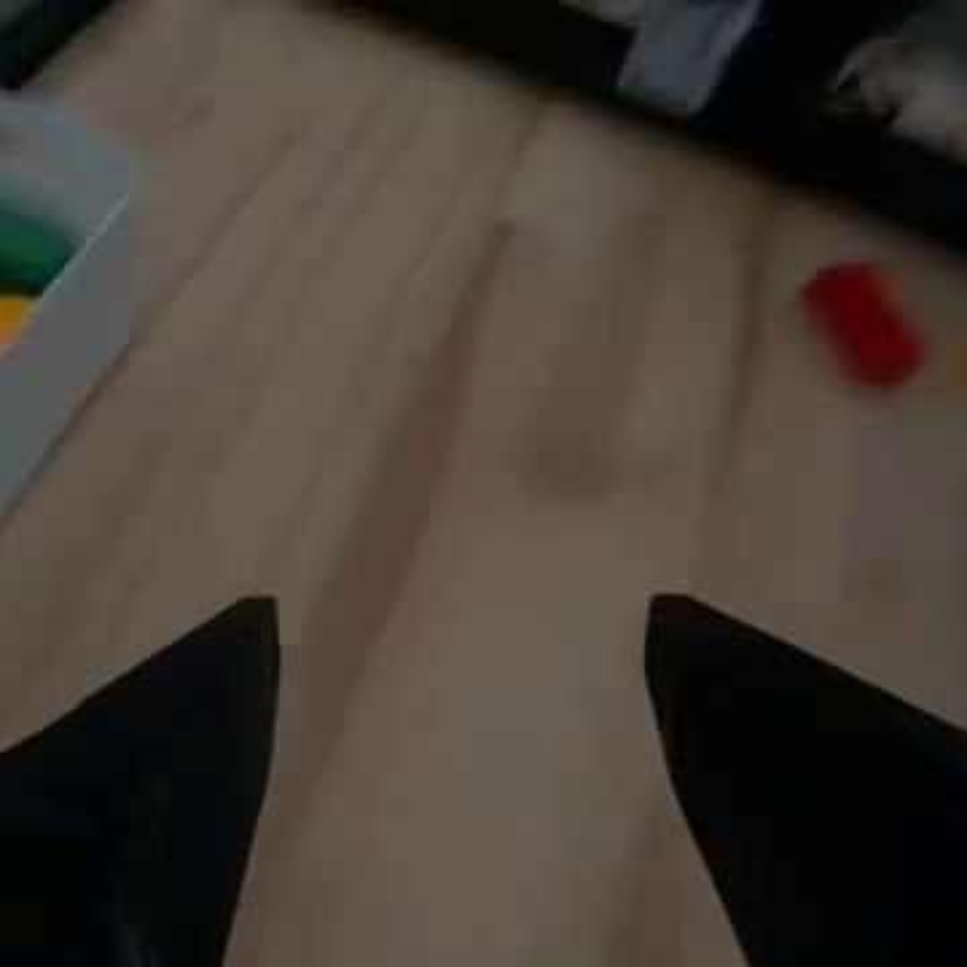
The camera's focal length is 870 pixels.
Prompt: From where this photo was taken, how far away is the red plastic cube? Answer in centimeters. Just the number.
Response: 43.4

Prompt: How far should the jaws open to grab the red plastic cube? Answer in centimeters. Just the number.
Response: 3.6

